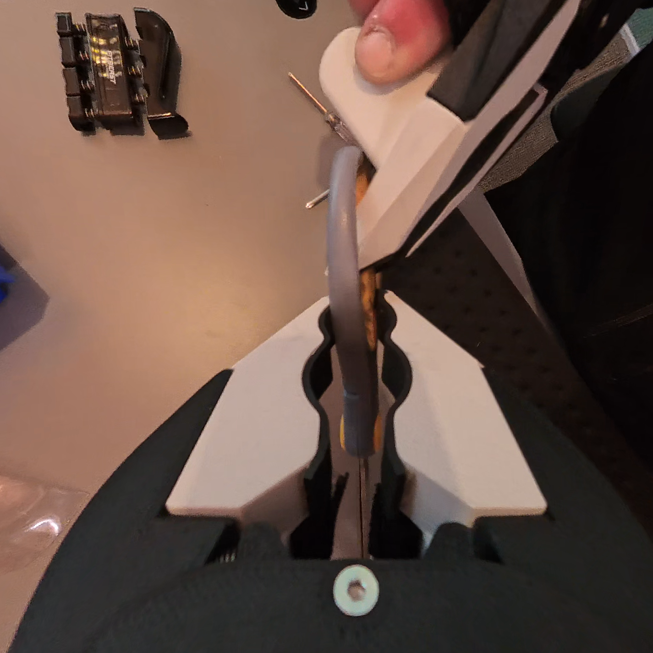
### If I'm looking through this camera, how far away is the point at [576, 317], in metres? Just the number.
0.322

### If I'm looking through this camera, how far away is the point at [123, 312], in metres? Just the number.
0.290

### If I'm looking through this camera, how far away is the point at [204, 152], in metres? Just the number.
0.309

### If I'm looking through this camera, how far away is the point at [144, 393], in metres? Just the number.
0.287

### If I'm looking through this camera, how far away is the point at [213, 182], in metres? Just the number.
0.308

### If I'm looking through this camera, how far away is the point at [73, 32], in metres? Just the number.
0.286

